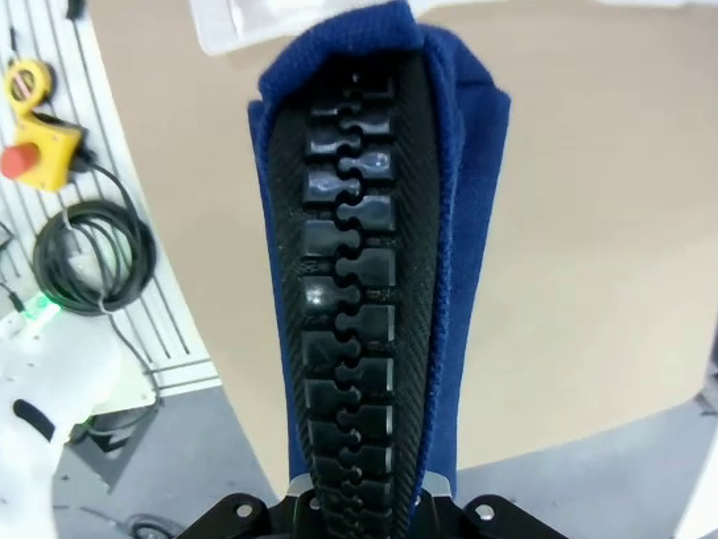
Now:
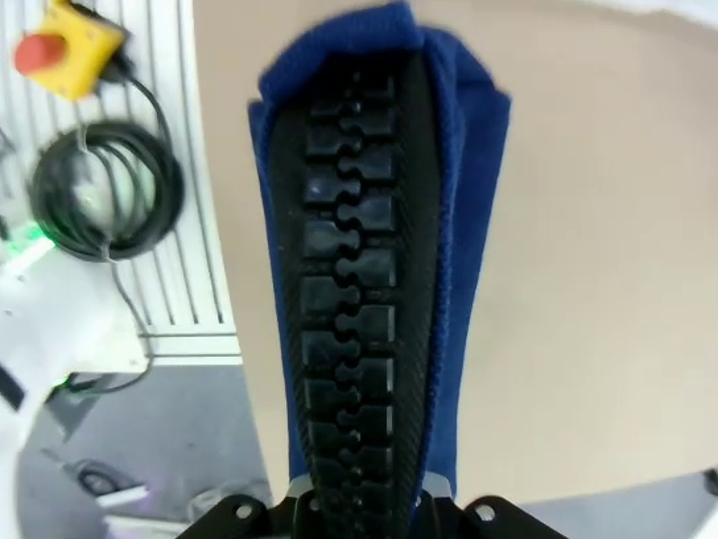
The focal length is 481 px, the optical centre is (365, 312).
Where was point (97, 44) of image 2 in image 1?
[61, 143]
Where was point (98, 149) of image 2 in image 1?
[81, 226]
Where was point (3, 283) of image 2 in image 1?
[23, 343]
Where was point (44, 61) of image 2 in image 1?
[24, 165]
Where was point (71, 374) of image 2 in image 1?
[94, 417]
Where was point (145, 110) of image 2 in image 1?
[111, 187]
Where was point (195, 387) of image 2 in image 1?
[224, 426]
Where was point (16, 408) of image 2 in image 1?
[48, 439]
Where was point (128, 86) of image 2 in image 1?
[94, 172]
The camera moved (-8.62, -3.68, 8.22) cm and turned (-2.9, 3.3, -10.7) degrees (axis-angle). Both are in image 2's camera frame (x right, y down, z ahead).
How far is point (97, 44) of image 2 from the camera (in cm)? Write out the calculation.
Same point in image 1: (61, 143)
Lens distortion: too large to triangulate
Depth ≈ 31.6 cm
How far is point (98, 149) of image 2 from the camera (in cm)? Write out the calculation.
Same point in image 1: (81, 226)
Lens distortion: too large to triangulate
Depth ≈ 39.8 cm
